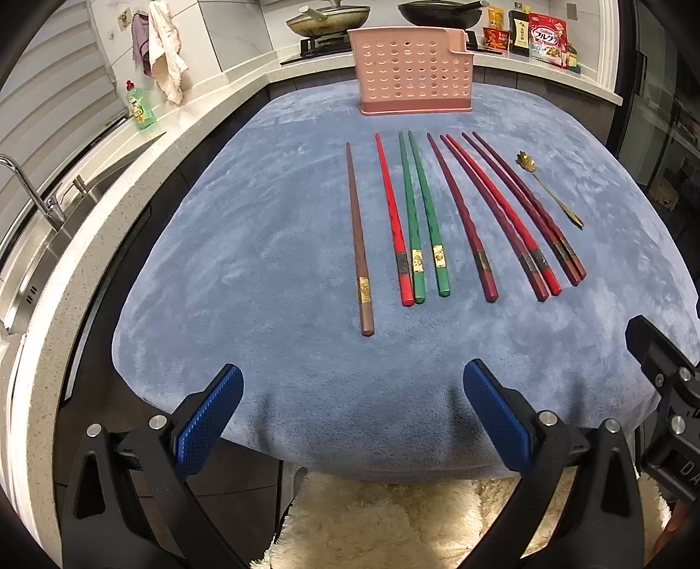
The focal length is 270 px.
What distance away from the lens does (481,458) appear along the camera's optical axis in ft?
0.358

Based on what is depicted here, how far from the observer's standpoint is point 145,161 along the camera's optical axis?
30.4cm

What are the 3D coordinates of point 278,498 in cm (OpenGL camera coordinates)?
(-22.6, -67.3, -62.3)

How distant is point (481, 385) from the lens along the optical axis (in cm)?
9.2

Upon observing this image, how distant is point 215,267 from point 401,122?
0.306 metres

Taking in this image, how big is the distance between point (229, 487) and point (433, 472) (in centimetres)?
66.5

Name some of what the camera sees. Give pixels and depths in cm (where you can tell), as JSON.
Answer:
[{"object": "cream fluffy rug", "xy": [385, 521]}, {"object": "pink perforated utensil holder", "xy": [416, 70], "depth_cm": 28.8}, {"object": "blue-grey cloth", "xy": [263, 245], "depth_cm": 21.6}, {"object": "gold spoon", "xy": [549, 191], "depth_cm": 21.3}, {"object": "green soap bottle", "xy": [140, 107]}]

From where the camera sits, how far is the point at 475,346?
145 mm

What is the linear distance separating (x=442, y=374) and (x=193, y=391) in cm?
16.2

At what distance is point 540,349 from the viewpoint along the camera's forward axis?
0.440ft

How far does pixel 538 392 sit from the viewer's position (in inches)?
4.73

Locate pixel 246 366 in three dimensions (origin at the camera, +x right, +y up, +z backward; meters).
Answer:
(-0.067, -0.053, -0.158)

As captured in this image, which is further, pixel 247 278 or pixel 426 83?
pixel 426 83

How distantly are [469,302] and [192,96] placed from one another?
1002mm

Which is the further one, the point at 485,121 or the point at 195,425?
the point at 485,121

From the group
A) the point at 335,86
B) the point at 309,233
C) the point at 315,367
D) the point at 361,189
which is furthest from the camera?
the point at 335,86

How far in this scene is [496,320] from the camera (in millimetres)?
151

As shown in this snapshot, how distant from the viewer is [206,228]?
0.811 feet
